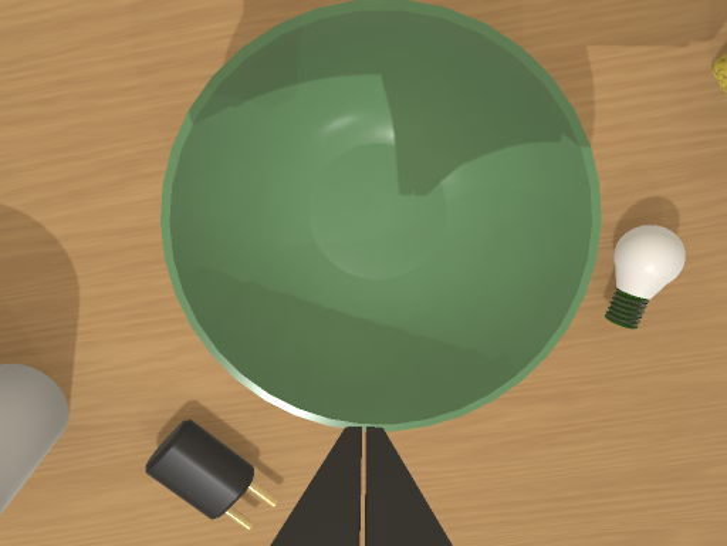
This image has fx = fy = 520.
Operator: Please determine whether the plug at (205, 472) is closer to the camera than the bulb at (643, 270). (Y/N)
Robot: N
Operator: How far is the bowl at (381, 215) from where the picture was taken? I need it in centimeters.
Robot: I'd estimate 22.0 centimeters.
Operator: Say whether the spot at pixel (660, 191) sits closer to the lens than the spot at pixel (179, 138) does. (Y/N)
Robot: N
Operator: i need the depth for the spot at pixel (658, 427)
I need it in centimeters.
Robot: Its depth is about 25.3 centimeters.
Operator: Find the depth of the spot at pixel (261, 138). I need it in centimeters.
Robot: I'd say 19.6 centimeters.
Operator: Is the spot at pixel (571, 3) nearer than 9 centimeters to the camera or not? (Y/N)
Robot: N
